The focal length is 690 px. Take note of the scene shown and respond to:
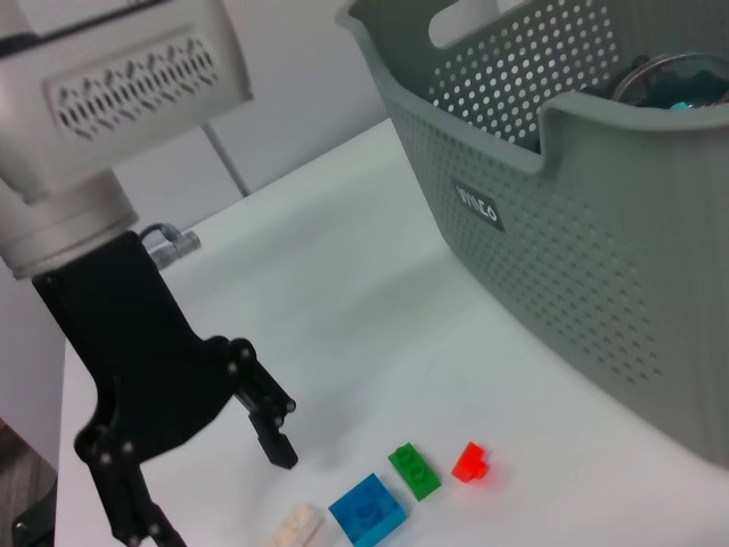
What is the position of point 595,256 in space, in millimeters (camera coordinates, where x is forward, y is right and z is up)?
(293, 94, 9)

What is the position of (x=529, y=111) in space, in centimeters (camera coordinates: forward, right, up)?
(55.9, 12.7, 13.5)

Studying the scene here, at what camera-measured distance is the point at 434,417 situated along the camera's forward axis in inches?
16.44

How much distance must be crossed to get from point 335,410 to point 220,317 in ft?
0.632

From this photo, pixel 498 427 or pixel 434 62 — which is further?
pixel 434 62

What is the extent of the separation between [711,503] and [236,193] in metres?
0.595

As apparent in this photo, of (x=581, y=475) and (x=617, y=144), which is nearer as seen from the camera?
(x=617, y=144)

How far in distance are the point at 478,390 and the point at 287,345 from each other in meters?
0.174

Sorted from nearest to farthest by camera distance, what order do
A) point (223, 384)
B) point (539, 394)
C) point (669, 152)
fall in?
1. point (669, 152)
2. point (223, 384)
3. point (539, 394)

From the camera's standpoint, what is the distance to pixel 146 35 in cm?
26.4

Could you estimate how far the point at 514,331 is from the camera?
44.7 centimetres

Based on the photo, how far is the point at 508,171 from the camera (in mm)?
316

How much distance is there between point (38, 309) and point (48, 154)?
0.579m

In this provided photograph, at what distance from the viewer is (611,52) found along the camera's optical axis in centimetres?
55.9

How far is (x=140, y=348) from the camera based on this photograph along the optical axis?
304 millimetres

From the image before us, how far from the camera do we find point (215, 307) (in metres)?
0.624

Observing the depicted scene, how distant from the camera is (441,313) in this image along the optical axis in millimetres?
489
